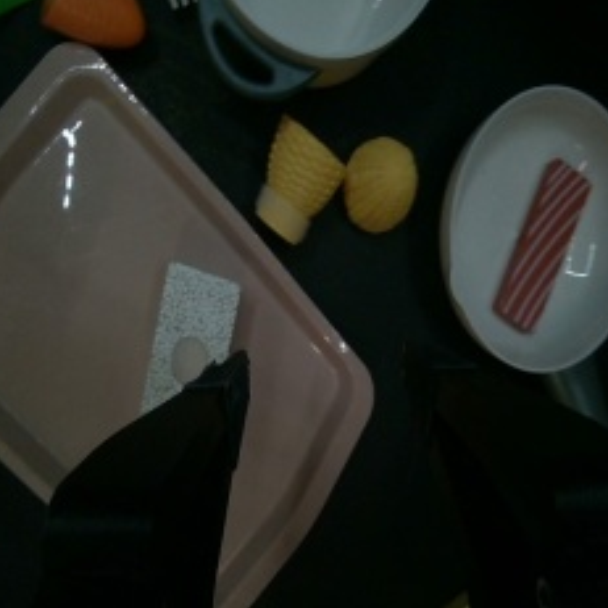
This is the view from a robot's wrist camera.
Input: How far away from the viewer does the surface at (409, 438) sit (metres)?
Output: I'd estimate 0.262 m.
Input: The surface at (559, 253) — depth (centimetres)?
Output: The depth is 25.4 cm.
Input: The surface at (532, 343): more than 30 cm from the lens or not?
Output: No.
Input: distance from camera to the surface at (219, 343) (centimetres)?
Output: Depth: 22.5 cm.
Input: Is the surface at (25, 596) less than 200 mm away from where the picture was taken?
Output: No.
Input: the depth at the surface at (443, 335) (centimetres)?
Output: Somewhere near 26.1 cm.
